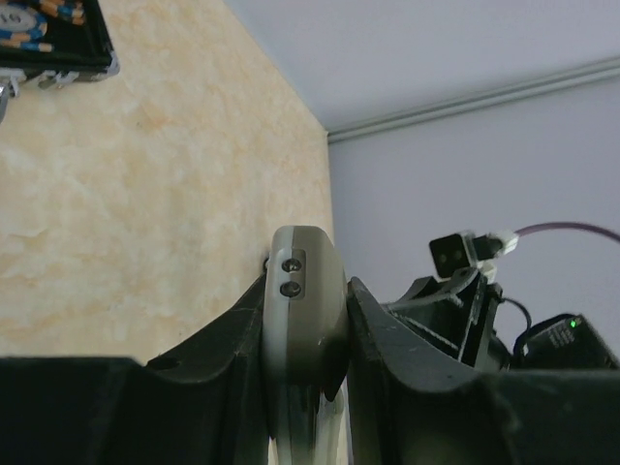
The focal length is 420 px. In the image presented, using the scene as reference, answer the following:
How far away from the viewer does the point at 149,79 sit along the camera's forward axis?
418mm

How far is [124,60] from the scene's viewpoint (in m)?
0.39

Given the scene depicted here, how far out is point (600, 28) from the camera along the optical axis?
0.72m

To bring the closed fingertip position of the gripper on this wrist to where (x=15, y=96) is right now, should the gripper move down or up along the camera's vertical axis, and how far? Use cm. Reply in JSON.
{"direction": "up", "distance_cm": 10.3}

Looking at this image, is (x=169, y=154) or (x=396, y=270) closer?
(x=169, y=154)

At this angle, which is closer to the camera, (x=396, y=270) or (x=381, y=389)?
(x=381, y=389)

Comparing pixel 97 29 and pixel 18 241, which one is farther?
pixel 97 29

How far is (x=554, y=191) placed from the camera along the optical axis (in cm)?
80.8

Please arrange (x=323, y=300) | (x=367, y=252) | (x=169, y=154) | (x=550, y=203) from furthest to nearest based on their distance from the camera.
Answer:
(x=367, y=252) → (x=550, y=203) → (x=169, y=154) → (x=323, y=300)

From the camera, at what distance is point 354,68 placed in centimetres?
78.4

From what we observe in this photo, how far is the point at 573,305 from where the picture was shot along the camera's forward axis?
753 mm

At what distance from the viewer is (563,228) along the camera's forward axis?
788mm

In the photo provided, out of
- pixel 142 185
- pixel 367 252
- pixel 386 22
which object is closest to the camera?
pixel 142 185

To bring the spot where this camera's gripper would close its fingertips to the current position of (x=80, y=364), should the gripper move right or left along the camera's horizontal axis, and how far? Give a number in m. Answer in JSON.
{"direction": "left", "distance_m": 0.019}

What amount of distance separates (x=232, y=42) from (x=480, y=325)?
0.50 meters

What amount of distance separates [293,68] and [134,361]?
79.7cm

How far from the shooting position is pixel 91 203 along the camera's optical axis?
0.33 metres

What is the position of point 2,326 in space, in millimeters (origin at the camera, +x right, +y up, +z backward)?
(-191, -59, -257)

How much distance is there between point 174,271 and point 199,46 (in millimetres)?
285

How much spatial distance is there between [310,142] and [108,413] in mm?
834

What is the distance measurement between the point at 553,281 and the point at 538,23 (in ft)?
1.49

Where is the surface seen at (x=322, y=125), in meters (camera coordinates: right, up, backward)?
(0.028, 0.245, -0.959)

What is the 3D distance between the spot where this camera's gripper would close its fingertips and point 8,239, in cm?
22.9

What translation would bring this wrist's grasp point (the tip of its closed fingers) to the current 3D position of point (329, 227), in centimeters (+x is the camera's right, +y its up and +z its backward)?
(4.2, 3.0, -73.2)

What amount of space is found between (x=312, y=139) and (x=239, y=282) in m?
0.44

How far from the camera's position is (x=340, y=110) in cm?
92.5

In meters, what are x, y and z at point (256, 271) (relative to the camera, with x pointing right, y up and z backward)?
(-0.072, -0.053, -0.562)
